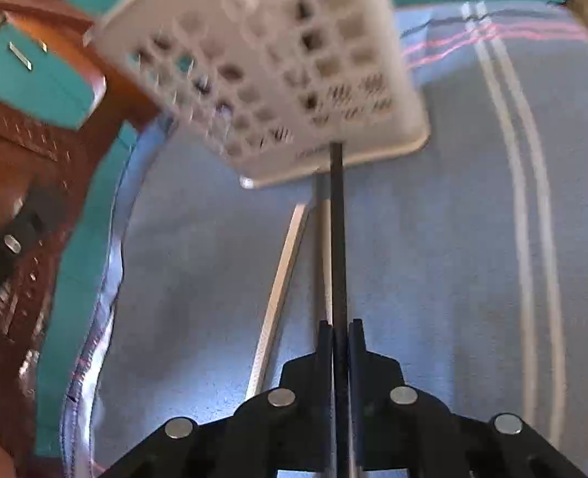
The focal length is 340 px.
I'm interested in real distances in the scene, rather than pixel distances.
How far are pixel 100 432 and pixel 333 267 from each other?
22.1 centimetres

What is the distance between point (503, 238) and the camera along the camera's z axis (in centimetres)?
14.0

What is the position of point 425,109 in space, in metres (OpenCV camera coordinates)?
(0.084, -0.085, 0.197)

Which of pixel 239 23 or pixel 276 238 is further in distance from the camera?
pixel 276 238

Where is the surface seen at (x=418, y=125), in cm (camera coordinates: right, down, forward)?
(7.2, -6.8, 18.4)

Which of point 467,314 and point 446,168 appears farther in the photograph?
point 446,168

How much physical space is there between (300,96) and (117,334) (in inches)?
8.42

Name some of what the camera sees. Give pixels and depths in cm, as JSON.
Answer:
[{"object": "thin black chopstick", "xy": [336, 229], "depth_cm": 17.2}, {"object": "white perforated plastic utensil basket", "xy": [265, 70], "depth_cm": 15.4}, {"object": "pale wooden chopstick", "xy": [281, 284], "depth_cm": 18.9}]

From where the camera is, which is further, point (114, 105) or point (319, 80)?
point (114, 105)

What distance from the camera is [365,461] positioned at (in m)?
0.06

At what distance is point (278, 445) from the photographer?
0.07 metres

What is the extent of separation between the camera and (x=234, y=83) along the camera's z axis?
16.2cm

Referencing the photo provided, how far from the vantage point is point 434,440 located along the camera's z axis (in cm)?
5.8

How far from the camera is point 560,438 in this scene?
0.09m

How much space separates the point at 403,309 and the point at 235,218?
0.429 ft

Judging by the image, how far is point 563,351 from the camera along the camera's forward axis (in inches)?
4.07

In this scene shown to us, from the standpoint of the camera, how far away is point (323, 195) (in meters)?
0.20

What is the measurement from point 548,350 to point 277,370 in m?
0.13
